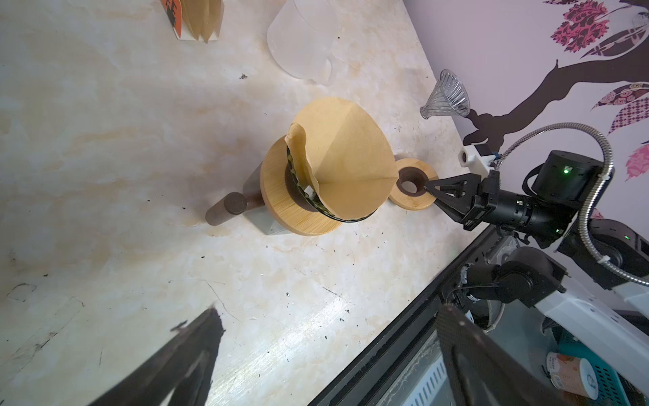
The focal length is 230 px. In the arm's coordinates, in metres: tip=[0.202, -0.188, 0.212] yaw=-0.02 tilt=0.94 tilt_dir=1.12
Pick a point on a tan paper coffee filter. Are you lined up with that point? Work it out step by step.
Tan paper coffee filter: at (341, 151)
Spot straight below the gripper: (238, 299)
Gap right in the picture ≈ 0.054 m
Gap up in the picture ≈ 0.127 m
Picture right, in the arm's axes = (cos(yaw), sin(yaw)) = (cos(-0.02), sin(-0.02)) = (1.000, -0.020)
Picture up, in the arm's axes = (-sin(yaw), cos(yaw)) = (0.020, 1.000)
Move = gap right × picture right + gap up × picture up = 0.054 × (1.000, -0.020) + 0.127 × (0.020, 1.000) = (0.057, 0.126) m
Goal = tip + move = (0.202, -0.188) + (0.057, 0.126) = (0.259, -0.062) m
Distance to move = √(0.057² + 0.126²) = 0.138 m
Lined up (within 0.02 m)? 0.138 ≥ 0.02, so no
